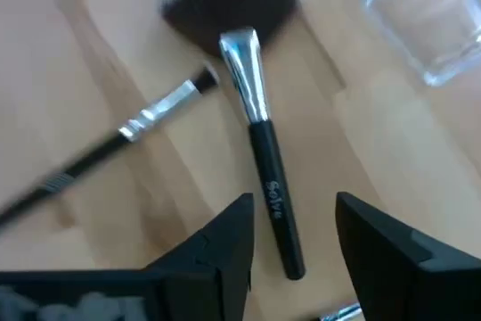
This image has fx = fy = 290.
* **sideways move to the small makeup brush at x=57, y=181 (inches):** left: 4.3
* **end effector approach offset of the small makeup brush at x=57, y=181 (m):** 0.022
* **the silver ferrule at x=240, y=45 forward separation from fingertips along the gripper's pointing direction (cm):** 4.7
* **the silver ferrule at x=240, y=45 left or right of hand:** left
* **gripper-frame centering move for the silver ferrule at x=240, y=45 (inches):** left: 1.0, up: 2.3
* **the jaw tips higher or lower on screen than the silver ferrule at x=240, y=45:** lower
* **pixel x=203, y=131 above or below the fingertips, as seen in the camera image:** above
